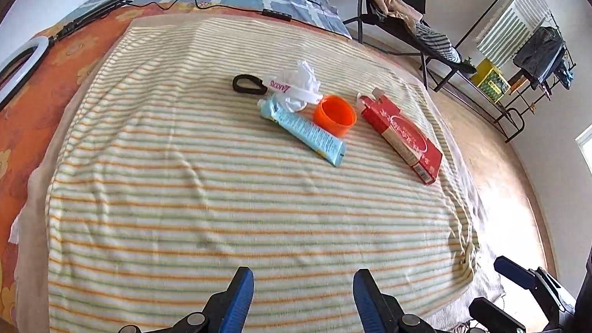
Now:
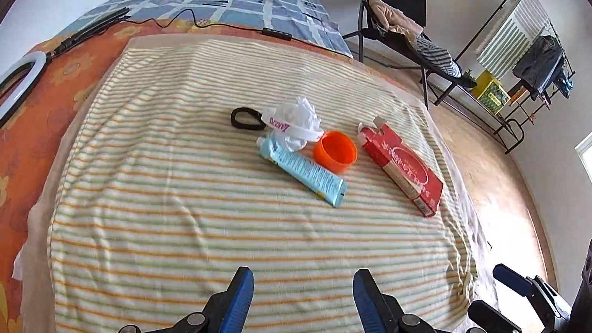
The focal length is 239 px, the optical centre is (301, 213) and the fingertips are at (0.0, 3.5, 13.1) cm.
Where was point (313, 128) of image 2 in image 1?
[312, 90]
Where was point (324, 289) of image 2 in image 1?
[325, 243]
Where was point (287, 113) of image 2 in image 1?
[287, 78]
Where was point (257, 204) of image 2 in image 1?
[258, 160]
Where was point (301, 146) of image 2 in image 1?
[301, 107]
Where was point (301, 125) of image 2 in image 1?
[301, 87]
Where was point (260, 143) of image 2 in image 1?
[261, 104]
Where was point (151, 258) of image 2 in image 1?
[149, 209]
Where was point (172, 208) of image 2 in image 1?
[173, 162]
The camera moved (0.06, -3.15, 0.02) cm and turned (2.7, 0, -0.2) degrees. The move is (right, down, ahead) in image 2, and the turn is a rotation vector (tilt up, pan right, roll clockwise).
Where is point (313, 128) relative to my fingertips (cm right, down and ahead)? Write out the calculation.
Match in image 1: (312, 90)
Lens distortion: too large to triangulate
Estimated depth ≈ 23.1 cm
Right of the camera ≈ 1.2 cm
Down from the camera ≈ -8.6 cm
Offset = (right, down, depth) - fingertips = (1.2, -8.6, 23.1) - (0.0, 3.5, 13.1) = (1.2, -12.1, 10.0) cm
Would the fingertips close on that exact spot? no
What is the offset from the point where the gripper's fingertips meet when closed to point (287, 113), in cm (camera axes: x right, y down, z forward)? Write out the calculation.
Match in image 1: (287, 78)
Lens distortion: too large to triangulate
Estimated depth ≈ 22.3 cm
Right of the camera ≈ -1.4 cm
Down from the camera ≈ -9.9 cm
Offset = (right, down, depth) - fingertips = (-1.4, -9.9, 22.3) - (0.0, 3.5, 13.1) = (-1.4, -13.4, 9.2) cm
Would the fingertips close on that exact spot? no
